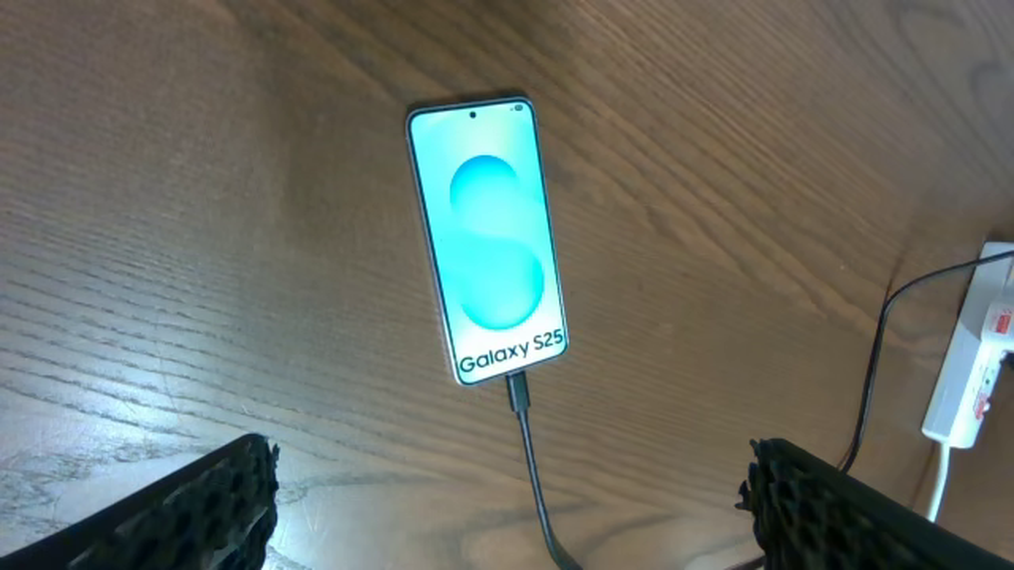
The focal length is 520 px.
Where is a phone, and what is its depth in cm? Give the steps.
Location: (472, 140)
Opposite edges: (467, 104), (512, 371)
Size in pixels = sqrt((512 - 467)^2 + (371 - 104)^2) = 271 px
Physical size ≈ 14.4 cm
Distance = focal length * physical size / size in pixels = 520 * 14.4 / 271 = 27.6 cm
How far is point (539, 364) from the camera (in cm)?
30.5
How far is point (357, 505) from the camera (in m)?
0.270
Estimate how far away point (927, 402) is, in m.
0.502
